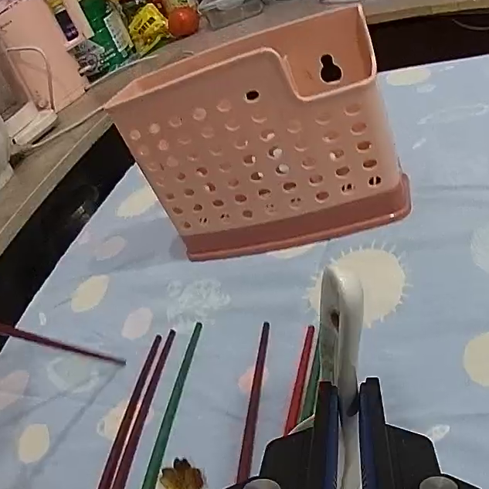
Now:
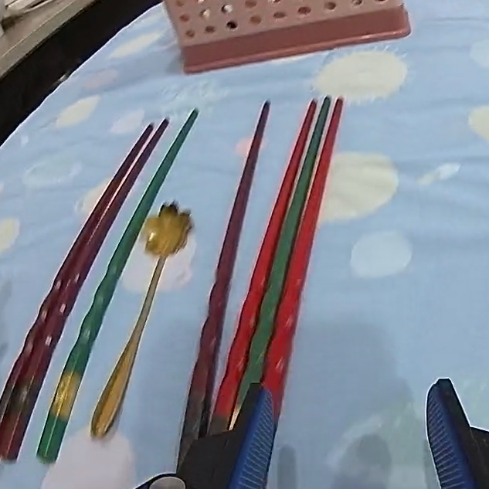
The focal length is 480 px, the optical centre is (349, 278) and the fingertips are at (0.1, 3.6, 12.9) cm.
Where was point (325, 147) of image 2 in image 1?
[322, 392]
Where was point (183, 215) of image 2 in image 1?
[194, 471]
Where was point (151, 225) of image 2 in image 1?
[167, 478]
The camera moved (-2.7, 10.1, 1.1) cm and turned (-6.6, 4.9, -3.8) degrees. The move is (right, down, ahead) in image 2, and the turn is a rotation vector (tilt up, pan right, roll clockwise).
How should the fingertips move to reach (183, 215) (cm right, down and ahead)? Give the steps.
In image 1: (194, 471)
Lens distortion: too large to triangulate
Depth by eye ≈ 22.1 cm
Right of the camera ≈ -8.0 cm
Down from the camera ≈ -3.1 cm
Offset = (right, down, depth) - fingertips = (-8.0, -3.1, 22.1) - (0.1, 3.6, 12.9) = (-8.1, -6.7, 9.2) cm
Between the fingers? no
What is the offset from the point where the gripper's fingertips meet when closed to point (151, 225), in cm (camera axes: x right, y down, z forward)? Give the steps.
In image 1: (167, 478)
Lens distortion: too large to triangulate
Depth by eye ≈ 22.1 cm
Right of the camera ≈ -9.7 cm
Down from the camera ≈ -2.6 cm
Offset = (right, down, depth) - fingertips = (-9.7, -2.6, 22.1) - (0.1, 3.6, 12.9) = (-9.8, -6.2, 9.2) cm
Between the fingers? no
